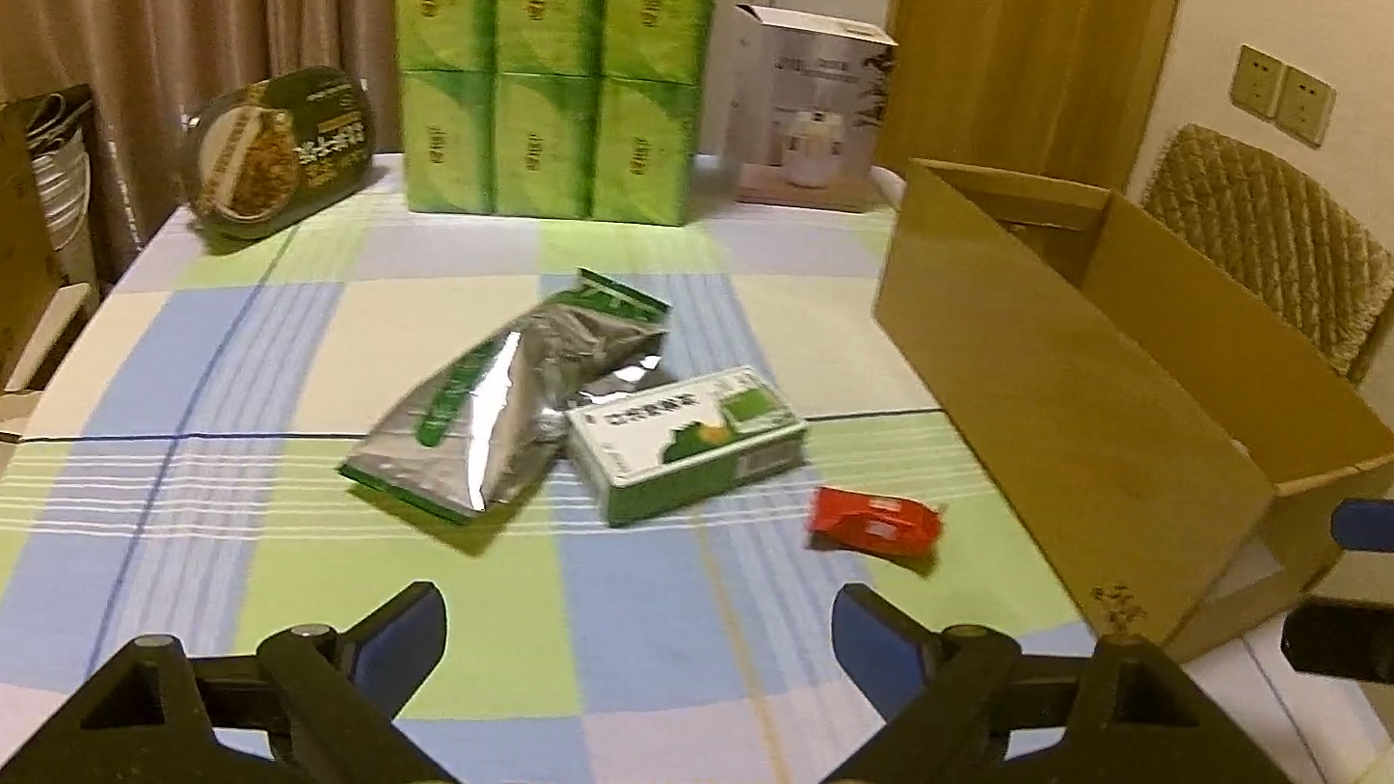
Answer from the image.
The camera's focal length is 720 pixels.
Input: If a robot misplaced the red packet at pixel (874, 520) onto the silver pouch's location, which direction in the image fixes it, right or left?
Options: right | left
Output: right
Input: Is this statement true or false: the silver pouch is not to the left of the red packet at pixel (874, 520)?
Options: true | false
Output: false
